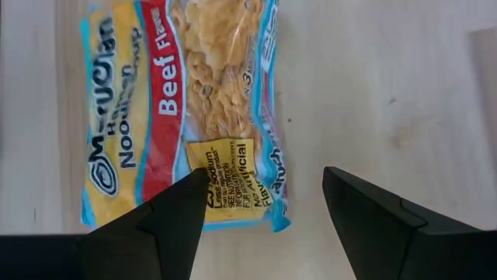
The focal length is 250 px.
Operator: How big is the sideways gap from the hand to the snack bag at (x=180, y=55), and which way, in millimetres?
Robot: 38 millimetres left
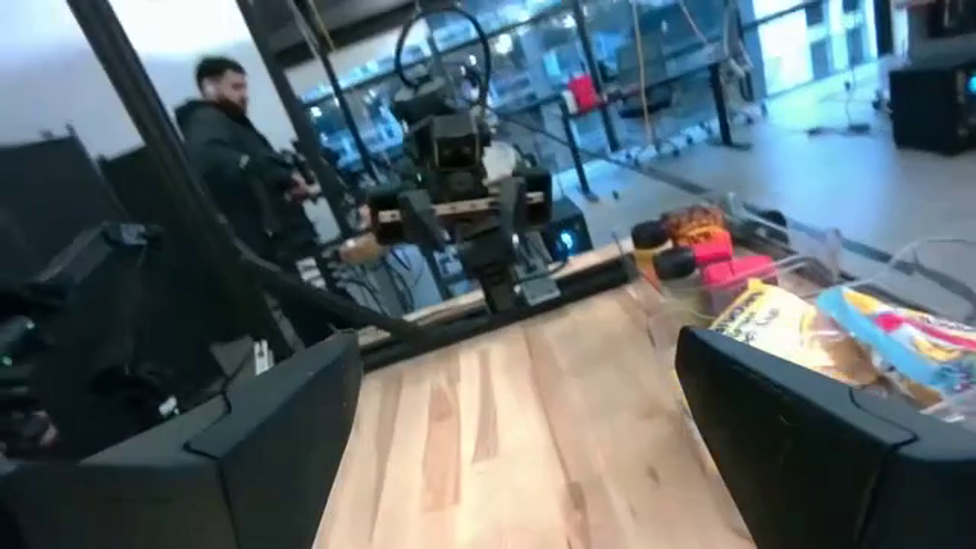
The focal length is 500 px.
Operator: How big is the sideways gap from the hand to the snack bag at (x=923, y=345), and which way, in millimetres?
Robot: 257 millimetres right
